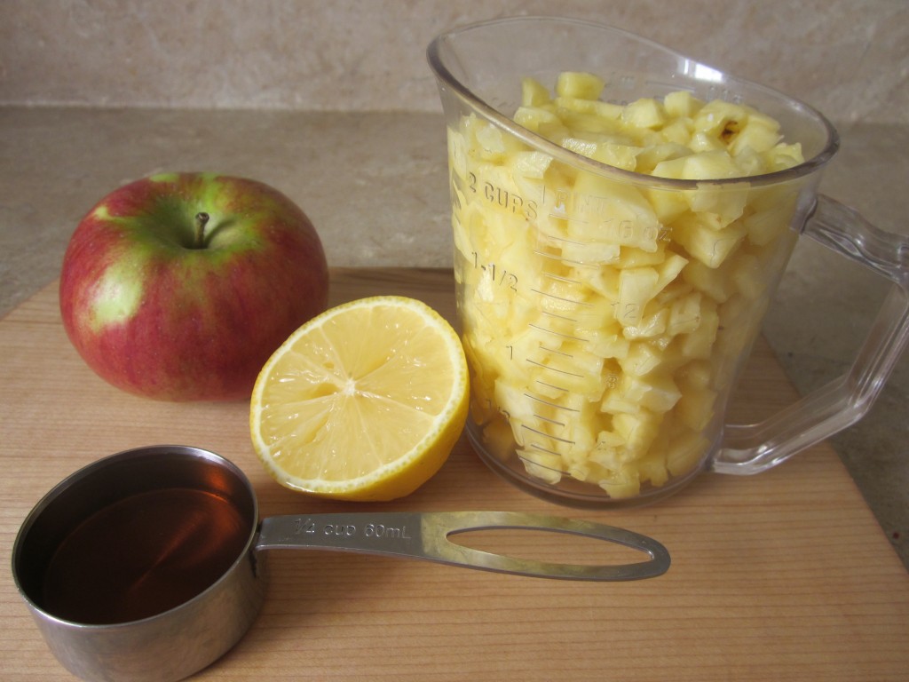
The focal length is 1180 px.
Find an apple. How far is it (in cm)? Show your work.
Pixel: (189, 284)
Edge pixels: (64, 318), (320, 248)
Apparent span = √((320 − 64)² + (318 − 248)²) = 265 px
Real span ≈ 7.4 cm
Distance = focal length × real span ÷ apparent span = 1180 × 7.4 ÷ 265 = 33.0 cm
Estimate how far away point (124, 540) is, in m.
0.285
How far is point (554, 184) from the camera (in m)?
0.260
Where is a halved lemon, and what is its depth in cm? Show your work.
Pixel: (361, 400)
Edge pixels: (263, 462), (459, 340)
Apparent span = √((459 − 263)² + (462 − 340)²) = 231 px
Real span ≈ 6.1 cm
Distance = focal length × real span ÷ apparent span = 1180 × 6.1 ÷ 231 = 31.2 cm
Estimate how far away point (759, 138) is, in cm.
28.2
